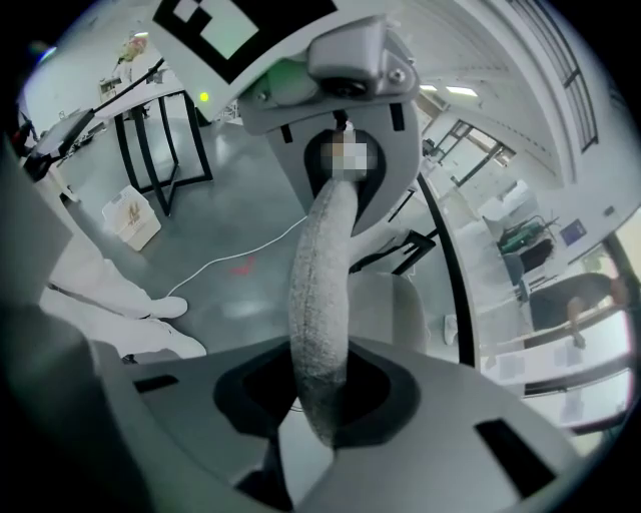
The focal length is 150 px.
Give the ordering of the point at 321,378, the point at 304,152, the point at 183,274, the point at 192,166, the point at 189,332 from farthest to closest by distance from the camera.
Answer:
the point at 192,166 → the point at 183,274 → the point at 189,332 → the point at 304,152 → the point at 321,378

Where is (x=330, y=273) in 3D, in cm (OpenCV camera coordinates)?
(0.4, 0.7, 8.1)

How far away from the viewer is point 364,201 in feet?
0.333

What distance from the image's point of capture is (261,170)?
1.200 metres

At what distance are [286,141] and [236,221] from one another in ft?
3.323

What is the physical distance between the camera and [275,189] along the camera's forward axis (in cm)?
114.9

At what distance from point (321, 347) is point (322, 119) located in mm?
117

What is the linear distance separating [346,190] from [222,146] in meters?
1.927

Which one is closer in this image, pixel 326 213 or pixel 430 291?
pixel 326 213

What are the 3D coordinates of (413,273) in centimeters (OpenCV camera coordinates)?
(84.8, 12.8, 128.9)

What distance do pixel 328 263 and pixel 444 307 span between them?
5.901ft

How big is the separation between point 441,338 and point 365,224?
5.387 ft

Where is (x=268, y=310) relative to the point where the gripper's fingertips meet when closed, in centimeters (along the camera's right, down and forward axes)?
(-28.0, 21.9, 65.6)

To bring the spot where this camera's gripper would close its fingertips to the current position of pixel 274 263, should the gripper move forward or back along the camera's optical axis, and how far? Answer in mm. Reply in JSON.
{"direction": "forward", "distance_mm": 781}

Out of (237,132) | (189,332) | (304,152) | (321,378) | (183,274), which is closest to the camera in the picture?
(321,378)

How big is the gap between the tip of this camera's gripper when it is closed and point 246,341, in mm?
752

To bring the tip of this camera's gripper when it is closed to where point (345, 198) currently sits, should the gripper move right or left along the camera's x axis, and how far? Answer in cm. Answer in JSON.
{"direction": "right", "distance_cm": 2.3}

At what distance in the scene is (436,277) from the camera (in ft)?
4.589

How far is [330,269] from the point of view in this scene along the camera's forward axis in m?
0.082

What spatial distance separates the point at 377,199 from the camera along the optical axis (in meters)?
0.094

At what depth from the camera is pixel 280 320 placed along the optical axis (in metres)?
0.761

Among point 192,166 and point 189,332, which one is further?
point 192,166

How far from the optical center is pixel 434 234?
0.987m

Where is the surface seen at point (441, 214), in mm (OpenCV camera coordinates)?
(281, -105, 296)

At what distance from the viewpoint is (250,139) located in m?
1.396

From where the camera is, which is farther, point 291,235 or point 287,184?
point 287,184

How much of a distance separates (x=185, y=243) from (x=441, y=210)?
3.939ft
